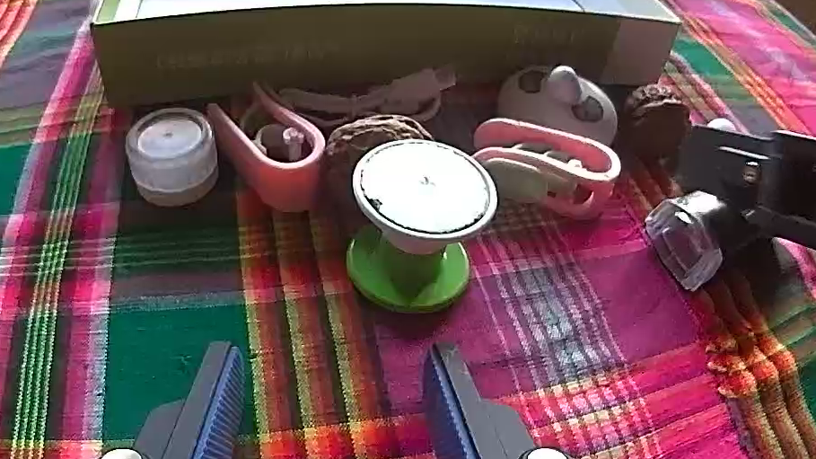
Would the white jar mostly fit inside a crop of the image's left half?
yes
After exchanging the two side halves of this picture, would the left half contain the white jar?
no
